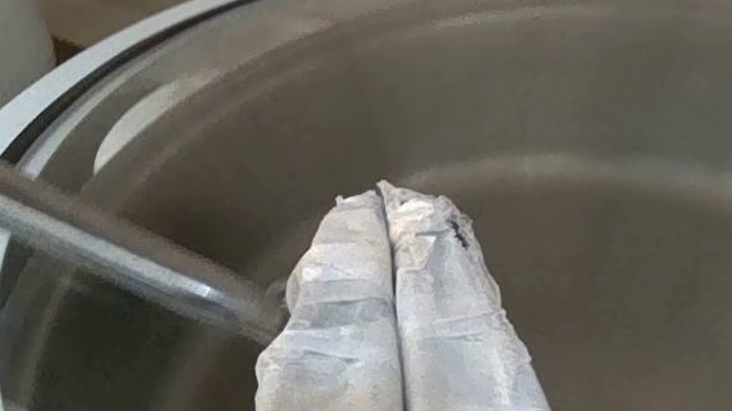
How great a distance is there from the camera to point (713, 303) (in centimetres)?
27.2

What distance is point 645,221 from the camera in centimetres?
28.7

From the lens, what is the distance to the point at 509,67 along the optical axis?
0.287 metres

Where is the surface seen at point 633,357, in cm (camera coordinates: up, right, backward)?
(-4.9, 8.6, -26.8)

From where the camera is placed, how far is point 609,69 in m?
0.289

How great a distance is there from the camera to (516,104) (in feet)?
0.949

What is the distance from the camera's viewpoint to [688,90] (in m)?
0.287

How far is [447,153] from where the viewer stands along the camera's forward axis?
29.2cm

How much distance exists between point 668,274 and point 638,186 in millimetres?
32

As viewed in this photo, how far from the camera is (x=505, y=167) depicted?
0.291m

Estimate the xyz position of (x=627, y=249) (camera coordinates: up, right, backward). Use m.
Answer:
(-0.015, 0.088, -0.284)
